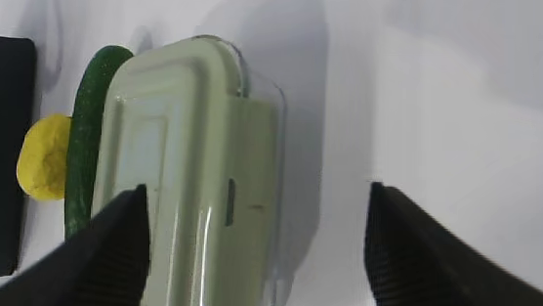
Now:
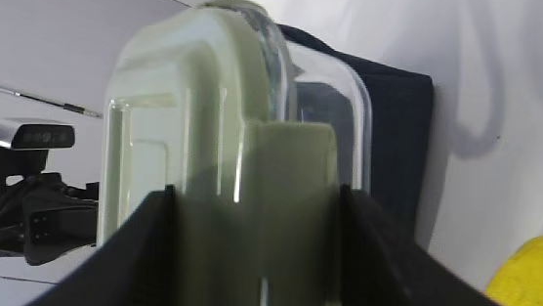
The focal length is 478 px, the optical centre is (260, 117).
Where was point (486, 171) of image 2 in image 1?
[56, 95]
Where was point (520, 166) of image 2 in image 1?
[68, 84]
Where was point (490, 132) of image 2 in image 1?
[58, 67]
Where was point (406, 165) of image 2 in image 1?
[3, 105]
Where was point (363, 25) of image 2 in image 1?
[6, 14]
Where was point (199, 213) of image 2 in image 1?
moved
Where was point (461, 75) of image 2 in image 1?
[47, 33]
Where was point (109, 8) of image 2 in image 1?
out of view
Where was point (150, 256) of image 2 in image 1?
on the gripper
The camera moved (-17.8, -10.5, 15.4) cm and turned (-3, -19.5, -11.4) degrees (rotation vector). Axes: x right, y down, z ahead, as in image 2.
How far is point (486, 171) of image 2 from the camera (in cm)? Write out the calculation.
In image 1: (56, 95)
Lens distortion: small
Corrected for the turn = (56, 95) rotated by (3, 19.5, 11.4) degrees = (238, 51)
Parallax in x = 238 − 486 = -248 px
Pixels from centre = 238 − 260 = -22 px
Depth = (focal length × move right − pixels from centre × move ahead) / parallax = (478 × (-17.8) − (-22) × 15.4) / (-248) = (-8508.4 − (-338.8)) / (-248) = -8169.6 / (-248) = 32.9 cm
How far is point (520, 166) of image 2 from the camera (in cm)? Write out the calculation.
In image 1: (68, 84)
Lens distortion: small
Corrected for the turn = (68, 84) rotated by (3, 19.5, 11.4) degrees = (250, 42)
Parallax in x = 250 − 520 = -270 px
Pixels from centre = 250 − 260 = -10 px
Depth = (focal length × move right − pixels from centre × move ahead) / parallax = (478 × (-17.8) − (-10) × 15.4) / (-270) = (-8508.4 − (-154)) / (-270) = -8354.4 / (-270) = 30.9 cm
